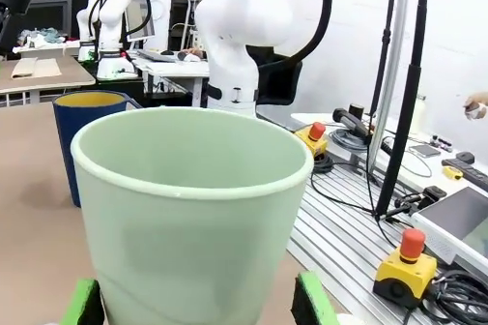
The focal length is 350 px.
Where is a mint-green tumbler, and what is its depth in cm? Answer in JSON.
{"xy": [166, 233], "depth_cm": 9.1}
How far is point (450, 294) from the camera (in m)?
0.434
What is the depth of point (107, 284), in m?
0.115
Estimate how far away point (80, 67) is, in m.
1.910
